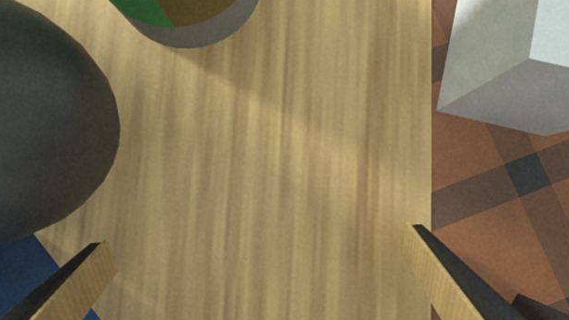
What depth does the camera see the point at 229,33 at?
about 4.5 inches
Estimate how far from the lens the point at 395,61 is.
about 4.5 inches
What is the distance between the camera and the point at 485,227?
about 4.2 inches
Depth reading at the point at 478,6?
about 3.9 inches
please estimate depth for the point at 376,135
about 4.4 inches
